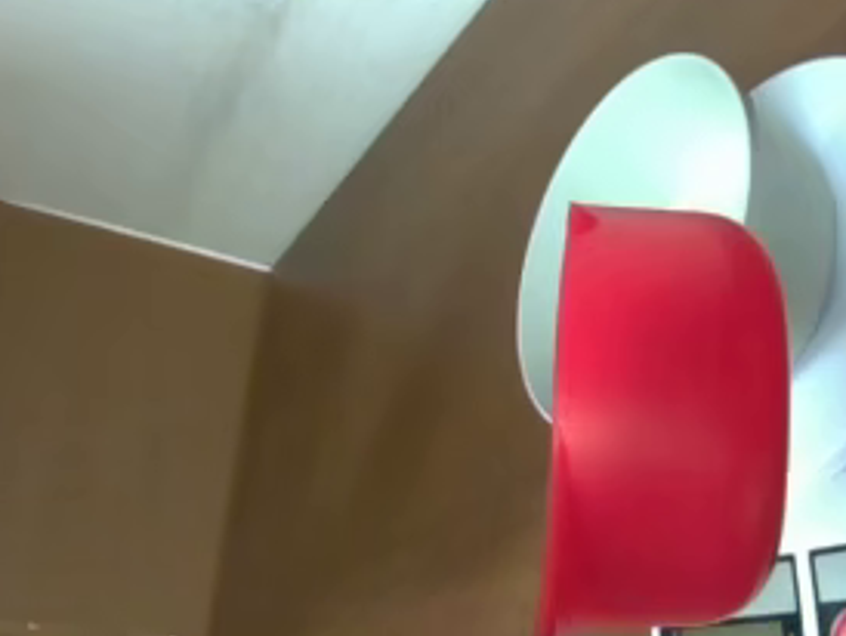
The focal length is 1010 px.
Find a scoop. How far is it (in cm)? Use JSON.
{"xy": [671, 424], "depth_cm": 10.9}
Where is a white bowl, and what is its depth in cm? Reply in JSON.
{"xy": [671, 149], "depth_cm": 33.3}
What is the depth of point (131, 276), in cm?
103.3
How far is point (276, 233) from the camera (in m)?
1.024
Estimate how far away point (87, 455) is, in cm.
95.9
